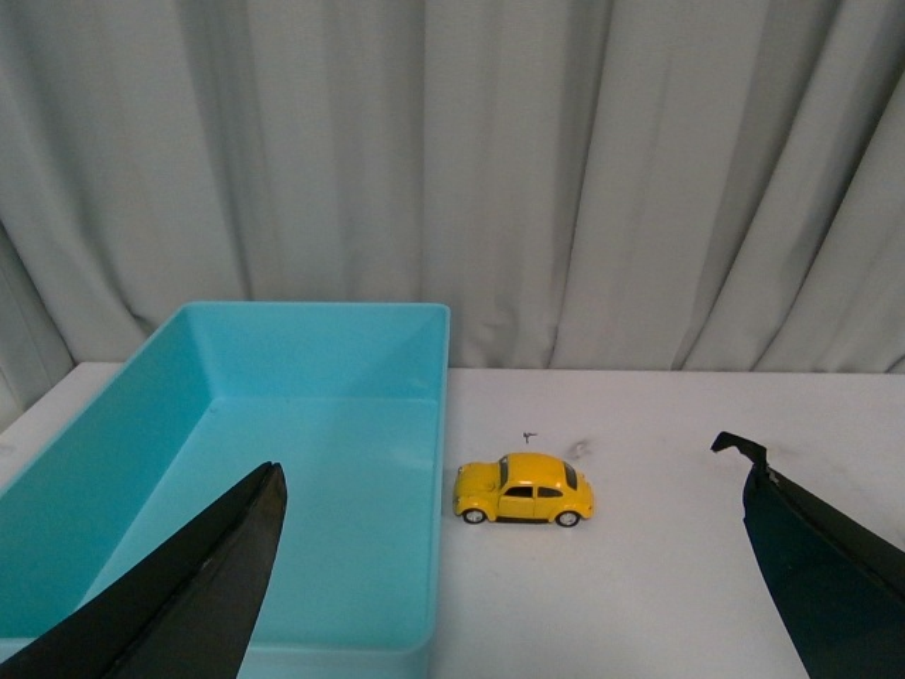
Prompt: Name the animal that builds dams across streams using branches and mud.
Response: The beaver builds dams from branches and mud.

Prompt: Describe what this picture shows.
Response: A yellow toy car sits on a white table beside an empty turquoise bin, with a grey curtain behind and dark gripper fingers at the lower edges.

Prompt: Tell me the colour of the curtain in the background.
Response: Light grey

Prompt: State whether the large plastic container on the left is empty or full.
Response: Empty

Prompt: In the image from the wrist camera, what shift lines the gripper up on the box @ (340, 531) (cm)? Positive means right and up.
Response: [-9.1, -25.3]

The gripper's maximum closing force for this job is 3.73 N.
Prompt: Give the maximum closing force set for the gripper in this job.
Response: The maximum closing force is 3.73 N.

Prompt: Check whether the toy @ (522, 491) sits less than 80 cm away from the jaw tips.
Response: yes

